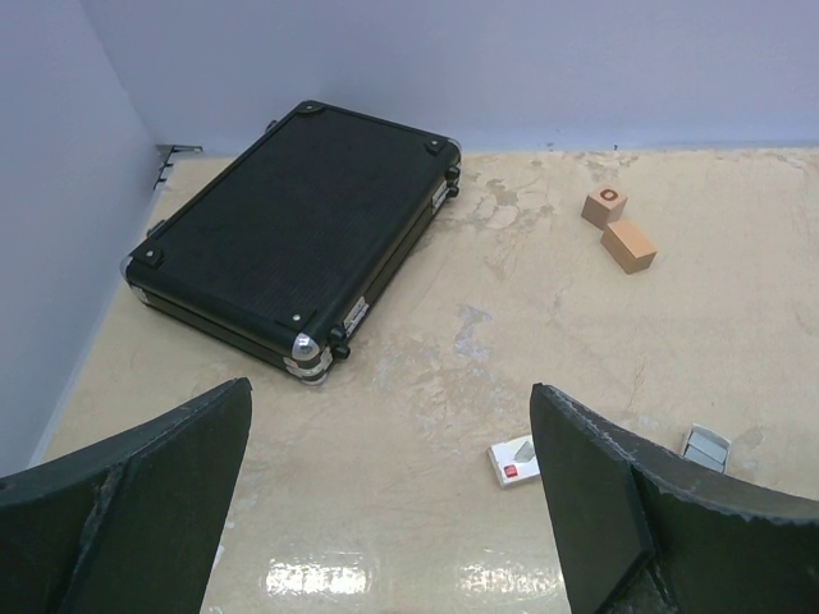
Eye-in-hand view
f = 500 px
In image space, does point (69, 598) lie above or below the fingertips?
below

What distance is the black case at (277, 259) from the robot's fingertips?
31.0 cm

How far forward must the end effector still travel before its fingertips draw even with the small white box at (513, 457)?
8.3 cm

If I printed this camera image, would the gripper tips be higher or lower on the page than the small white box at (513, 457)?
higher

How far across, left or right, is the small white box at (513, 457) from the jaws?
right: 8.0 cm

